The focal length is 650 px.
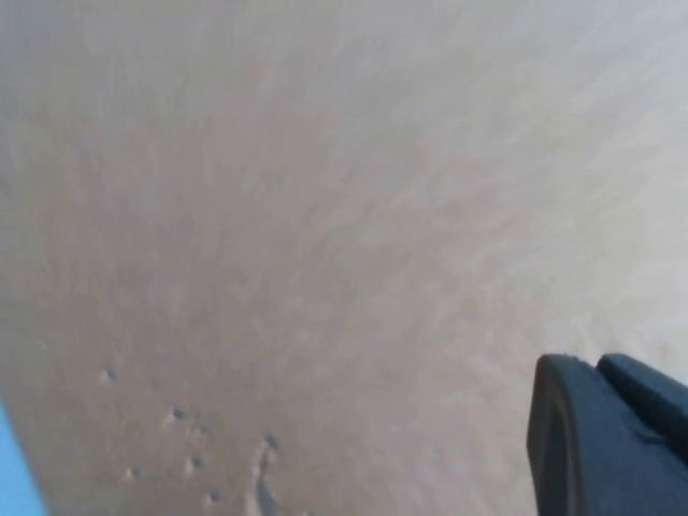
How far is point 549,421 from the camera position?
0.345ft

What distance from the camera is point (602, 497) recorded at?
0.076m

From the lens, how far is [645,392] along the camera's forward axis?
10.0 cm

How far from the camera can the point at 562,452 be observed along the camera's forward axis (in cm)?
9.6

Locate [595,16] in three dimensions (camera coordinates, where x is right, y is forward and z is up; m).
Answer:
(0.103, 0.273, 0.103)

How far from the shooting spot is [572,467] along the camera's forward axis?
8.6 cm

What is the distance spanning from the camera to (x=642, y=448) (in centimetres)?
8.6

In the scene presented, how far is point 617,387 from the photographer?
103mm

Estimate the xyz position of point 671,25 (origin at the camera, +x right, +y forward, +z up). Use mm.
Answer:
(140, 283, 103)

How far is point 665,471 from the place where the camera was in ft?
0.269

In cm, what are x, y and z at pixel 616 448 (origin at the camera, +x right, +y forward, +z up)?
(3.5, 8.6, -2.4)

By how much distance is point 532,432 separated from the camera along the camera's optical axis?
0.118 metres
